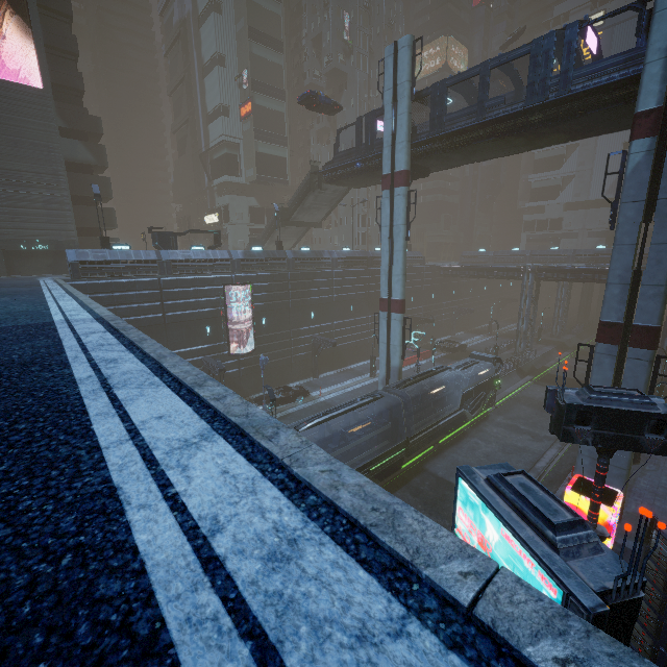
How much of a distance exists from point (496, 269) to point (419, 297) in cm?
1088

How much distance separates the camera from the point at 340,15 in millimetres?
51031

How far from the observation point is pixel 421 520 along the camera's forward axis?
1624 millimetres

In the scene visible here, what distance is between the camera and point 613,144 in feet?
210

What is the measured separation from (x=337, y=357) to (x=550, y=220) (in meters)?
64.4

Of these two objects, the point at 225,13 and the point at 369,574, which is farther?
the point at 225,13

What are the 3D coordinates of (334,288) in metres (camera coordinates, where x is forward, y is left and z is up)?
(38.16, -0.06, 5.19)

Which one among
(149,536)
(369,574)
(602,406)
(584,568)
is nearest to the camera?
(369,574)

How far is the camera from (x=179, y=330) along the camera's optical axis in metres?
27.9

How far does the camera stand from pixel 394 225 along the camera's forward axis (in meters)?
24.4

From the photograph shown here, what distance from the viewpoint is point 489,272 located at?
45969 millimetres

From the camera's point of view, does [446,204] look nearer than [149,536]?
No

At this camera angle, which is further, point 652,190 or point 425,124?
point 425,124

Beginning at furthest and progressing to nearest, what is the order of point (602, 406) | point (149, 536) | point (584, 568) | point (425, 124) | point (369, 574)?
1. point (425, 124)
2. point (602, 406)
3. point (584, 568)
4. point (149, 536)
5. point (369, 574)

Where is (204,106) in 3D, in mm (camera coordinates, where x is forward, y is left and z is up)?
(48812, 18839, 33177)

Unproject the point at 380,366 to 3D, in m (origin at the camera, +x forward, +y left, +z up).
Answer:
(27.66, -3.93, -2.72)

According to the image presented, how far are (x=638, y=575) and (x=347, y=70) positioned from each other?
66.8 meters

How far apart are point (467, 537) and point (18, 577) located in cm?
685

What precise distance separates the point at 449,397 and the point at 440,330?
3075cm

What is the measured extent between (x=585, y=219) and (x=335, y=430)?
77.6 meters

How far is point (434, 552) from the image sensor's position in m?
1.45

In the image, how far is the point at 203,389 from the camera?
3287 millimetres

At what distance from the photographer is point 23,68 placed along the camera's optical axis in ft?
131
